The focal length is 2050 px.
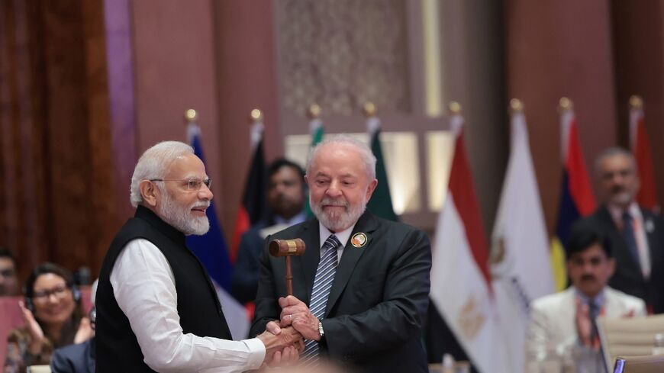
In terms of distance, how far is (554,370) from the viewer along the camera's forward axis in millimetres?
9995

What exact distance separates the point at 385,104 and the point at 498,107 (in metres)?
1.09

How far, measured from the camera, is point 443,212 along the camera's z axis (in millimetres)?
14143

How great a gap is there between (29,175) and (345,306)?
26.0 ft

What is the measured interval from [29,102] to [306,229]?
294 inches

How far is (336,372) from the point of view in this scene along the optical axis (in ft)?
23.9

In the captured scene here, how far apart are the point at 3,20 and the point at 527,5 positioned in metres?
4.18

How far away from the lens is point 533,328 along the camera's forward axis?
11.7 m

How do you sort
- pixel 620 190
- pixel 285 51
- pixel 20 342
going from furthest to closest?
1. pixel 285 51
2. pixel 620 190
3. pixel 20 342

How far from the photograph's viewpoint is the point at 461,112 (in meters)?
16.9

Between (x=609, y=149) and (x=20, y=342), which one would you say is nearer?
(x=20, y=342)

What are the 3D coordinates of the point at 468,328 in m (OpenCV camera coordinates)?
(0.92, 0.95, 13.76)

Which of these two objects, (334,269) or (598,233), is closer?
(334,269)

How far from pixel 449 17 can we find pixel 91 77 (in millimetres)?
3907

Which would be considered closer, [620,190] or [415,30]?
[620,190]

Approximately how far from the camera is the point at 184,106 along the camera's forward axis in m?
14.1

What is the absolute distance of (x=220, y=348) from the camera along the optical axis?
6.96 m

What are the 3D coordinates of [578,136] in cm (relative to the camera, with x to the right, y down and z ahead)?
(192, -39, 1601)

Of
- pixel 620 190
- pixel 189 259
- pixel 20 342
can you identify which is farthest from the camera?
pixel 620 190

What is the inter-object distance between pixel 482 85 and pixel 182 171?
401 inches

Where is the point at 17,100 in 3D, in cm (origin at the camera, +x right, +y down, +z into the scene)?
(-233, -64, 1521)

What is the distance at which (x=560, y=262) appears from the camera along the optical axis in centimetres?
1494

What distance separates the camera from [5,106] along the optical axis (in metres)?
15.2
